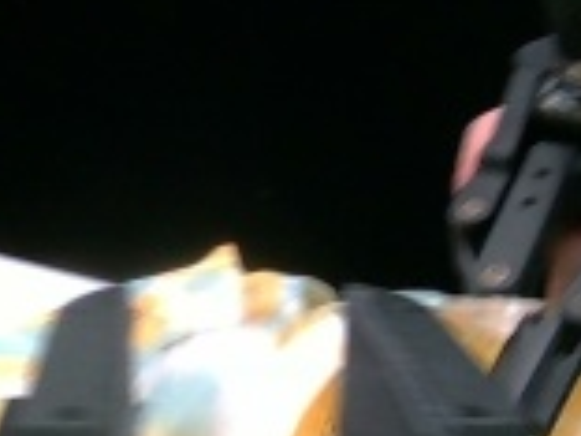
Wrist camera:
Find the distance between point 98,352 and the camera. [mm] 88 millimetres
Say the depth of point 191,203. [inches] 56.5 inches
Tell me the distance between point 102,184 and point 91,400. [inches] 55.8 inches
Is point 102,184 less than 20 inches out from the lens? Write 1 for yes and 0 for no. 0
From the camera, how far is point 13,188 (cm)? 149.3 centimetres
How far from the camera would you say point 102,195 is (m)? 1.464 metres
